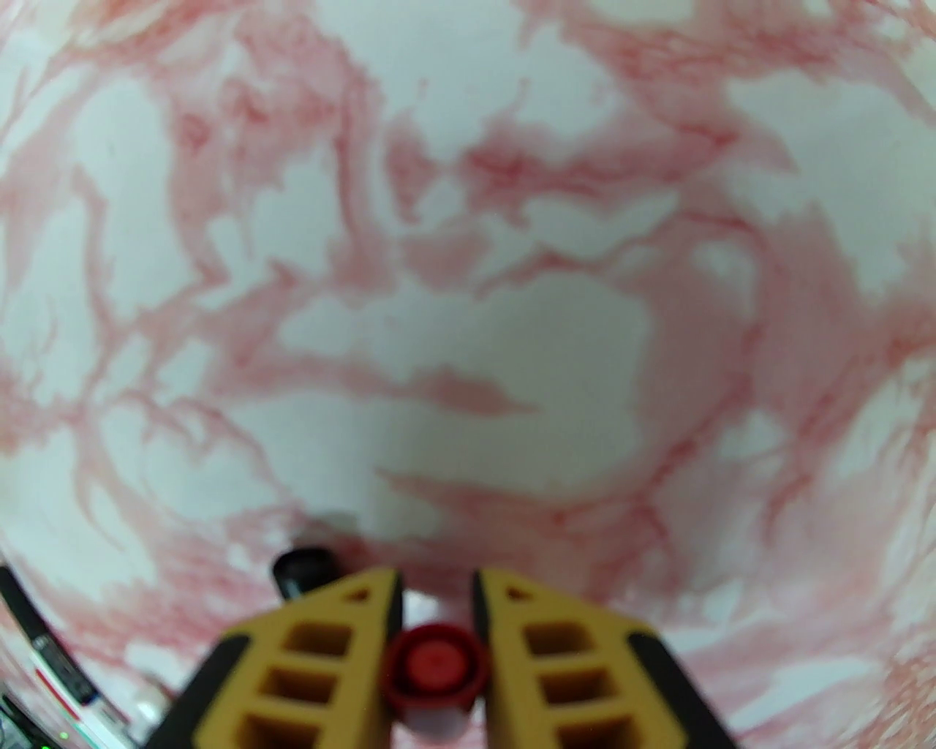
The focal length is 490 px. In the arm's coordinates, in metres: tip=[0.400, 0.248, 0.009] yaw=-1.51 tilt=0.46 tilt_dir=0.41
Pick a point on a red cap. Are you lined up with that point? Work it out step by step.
Red cap: pixel (435, 665)
Spot straight below the gripper: (450, 595)
Offset right in the picture ≈ 0.001 m
Offset up in the picture ≈ -0.002 m
Picture right, in the arm's axes = (cos(yaw), sin(yaw)) = (cos(-1.51), sin(-1.51)) = (0.061, -0.998)
Picture up, in the arm's axes = (-sin(yaw), cos(yaw)) = (0.998, 0.061)
Move = offset right × picture right + offset up × picture up = 0.001 × (0.061, -0.998) + (-0.002) × (0.998, 0.061) = (-0.002, -0.001) m
New position = tip + move = (0.400, 0.248) + (-0.002, -0.001) = (0.398, 0.247) m
Length of the move = √((-0.002)² + (-0.001)²) = 0.002 m
Lined up (within 0.02 m)? 0.002 < 0.02, so yes
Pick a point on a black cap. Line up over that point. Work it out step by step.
Black cap: pixel (306, 567)
Spot straight below the gripper: (450, 595)
Offset right in the picture ≈ -0.030 m
Offset up in the picture ≈ 0.004 m
Picture right, in the arm's axes = (cos(yaw), sin(yaw)) = (cos(-1.51), sin(-1.51)) = (0.061, -0.998)
Picture up, in the arm's axes = (-sin(yaw), cos(yaw)) = (0.998, 0.061)
Move = offset right × picture right + offset up × picture up = -0.030 × (0.061, -0.998) + 0.004 × (0.998, 0.061) = (0.002, 0.030) m
New position = tip + move = (0.400, 0.248) + (0.002, 0.030) = (0.402, 0.278) m
Length of the move = √(0.002² + 0.030²) = 0.030 m
Already lined up (within 0.02 m)? 0.030 ≥ 0.02, so no
